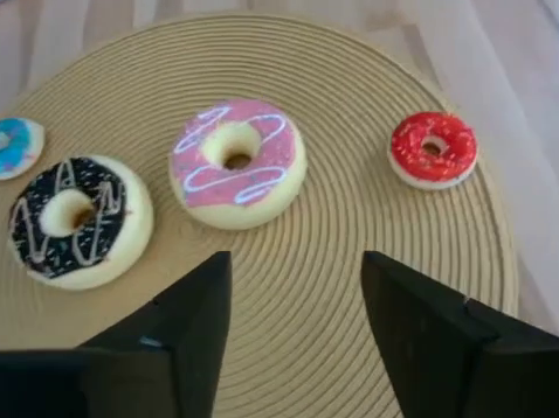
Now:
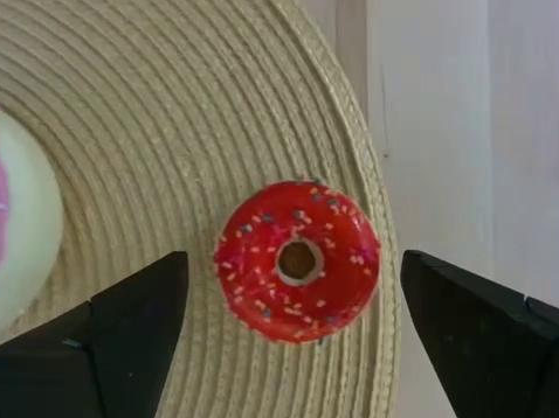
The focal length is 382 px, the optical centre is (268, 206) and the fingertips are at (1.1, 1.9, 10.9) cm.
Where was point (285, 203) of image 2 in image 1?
[420, 118]
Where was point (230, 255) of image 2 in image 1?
[400, 143]
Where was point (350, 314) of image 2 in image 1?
[469, 158]
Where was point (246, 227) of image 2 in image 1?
[404, 130]
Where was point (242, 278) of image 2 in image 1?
[410, 151]
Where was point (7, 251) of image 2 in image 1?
[298, 152]
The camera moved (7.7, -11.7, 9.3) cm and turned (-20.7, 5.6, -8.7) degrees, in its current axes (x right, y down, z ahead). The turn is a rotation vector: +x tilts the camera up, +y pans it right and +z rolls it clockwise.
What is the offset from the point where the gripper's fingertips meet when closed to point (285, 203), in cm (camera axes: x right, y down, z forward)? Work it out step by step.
Match in image 1: (420, 118)
Lens distortion: small
Corrected for the turn = (420, 118) rotated by (20.7, -5.6, 8.7) degrees = (421, -15)
Disparity in y = -15 - 203 = -218 px
Pixels from centre = -15 - 206 = -221 px
Depth = (focal length * move down - pixels from centre * move ahead) / disparity = (382 * (-11.7) - (-221) * 9.3) / (-218) = (-4469.4 - (-2055.3)) / (-218) = -2414.1 / (-218) = 11.1 cm
Right of the camera = (x - centre x) * depth / focal length = (285 - 268) * 11.1 / 382 = 0.5 cm
Down from the camera = (y - centre y) * depth / focal length = (203 - 206) * 11.1 / 382 = -0.1 cm
Offset = (right, down, depth) - fingertips = (0.5, -0.1, 11.1) - (1.1, 1.9, 10.9) = (-0.6, -2.0, 0.2) cm
Between the fingers? maybe
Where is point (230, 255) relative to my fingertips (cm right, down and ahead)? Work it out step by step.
Match in image 1: (400, 143)
Lens distortion: small
Corrected for the turn = (400, 143) rotated by (20.7, -5.6, 8.7) degrees = (393, 12)
Disparity in y = 12 - 255 = -243 px
Pixels from centre = 12 - 206 = -194 px
Depth = (focal length * move down - pixels from centre * move ahead) / disparity = (382 * (-11.7) - (-194) * 9.3) / (-243) = (-4469.4 - (-1804.2)) / (-243) = -2665.2 / (-243) = 11.0 cm
Right of the camera = (x - centre x) * depth / focal length = (230 - 268) * 11.0 / 382 = -1.1 cm
Down from the camera = (y - centre y) * depth / focal length = (255 - 206) * 11.0 / 382 = 1.4 cm
Offset = (right, down, depth) - fingertips = (-1.1, 1.4, 11.0) - (1.1, 1.9, 10.9) = (-2.2, -0.5, 0.1) cm
Between the fingers? maybe
